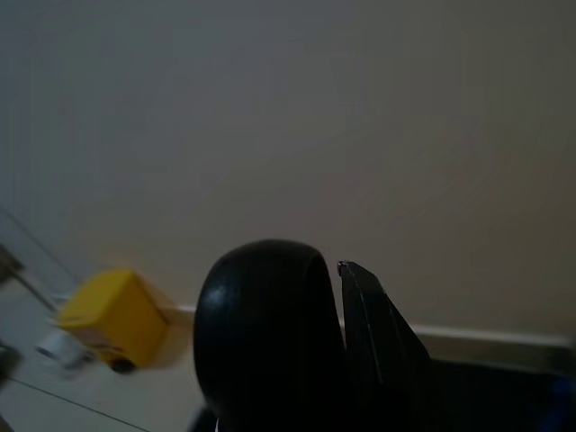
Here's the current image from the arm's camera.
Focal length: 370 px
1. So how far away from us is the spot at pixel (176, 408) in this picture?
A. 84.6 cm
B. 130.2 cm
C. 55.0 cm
A.
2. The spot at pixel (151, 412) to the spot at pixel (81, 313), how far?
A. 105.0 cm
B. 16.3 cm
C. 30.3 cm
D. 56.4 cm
C.
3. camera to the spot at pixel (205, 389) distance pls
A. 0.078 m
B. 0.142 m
A.
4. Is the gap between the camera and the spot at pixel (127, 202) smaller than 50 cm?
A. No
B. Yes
A.
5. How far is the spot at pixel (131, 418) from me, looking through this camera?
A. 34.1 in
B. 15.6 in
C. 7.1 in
A.
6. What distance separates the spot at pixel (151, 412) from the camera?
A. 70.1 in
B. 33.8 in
B.
